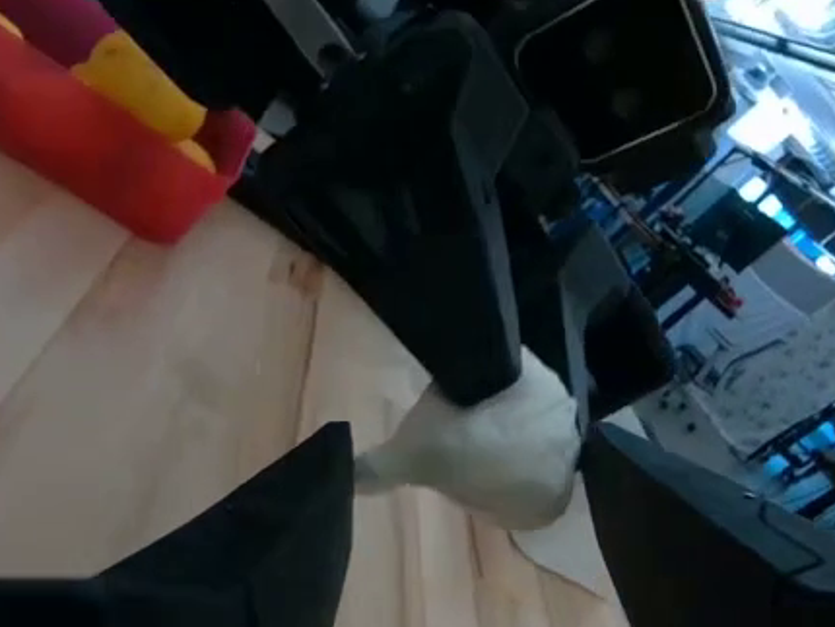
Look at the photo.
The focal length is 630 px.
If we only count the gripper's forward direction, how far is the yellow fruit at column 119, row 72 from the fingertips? Approx. 11.2 inches.
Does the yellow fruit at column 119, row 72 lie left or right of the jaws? Left!
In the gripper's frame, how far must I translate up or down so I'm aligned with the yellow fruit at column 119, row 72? Up by 2.9 inches.
